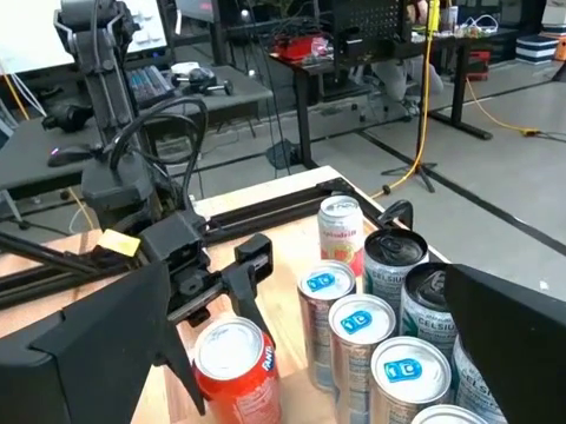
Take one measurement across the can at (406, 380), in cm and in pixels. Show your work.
Real size ≈ 5.0 cm
Edge pixels: (372, 380), (451, 380)
Apparent size = 451 - 372 = 79 px
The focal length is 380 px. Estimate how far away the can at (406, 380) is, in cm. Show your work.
Depth = focal length × real size / apparent size = 380 × 5.0 / 79 = 24.1 cm
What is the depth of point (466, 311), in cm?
9.6
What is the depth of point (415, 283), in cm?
29.5
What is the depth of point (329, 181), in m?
0.841
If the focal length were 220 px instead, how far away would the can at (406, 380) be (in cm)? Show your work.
Depth = focal length × real size / apparent size = 220 × 5.0 / 79 = 13.9 cm
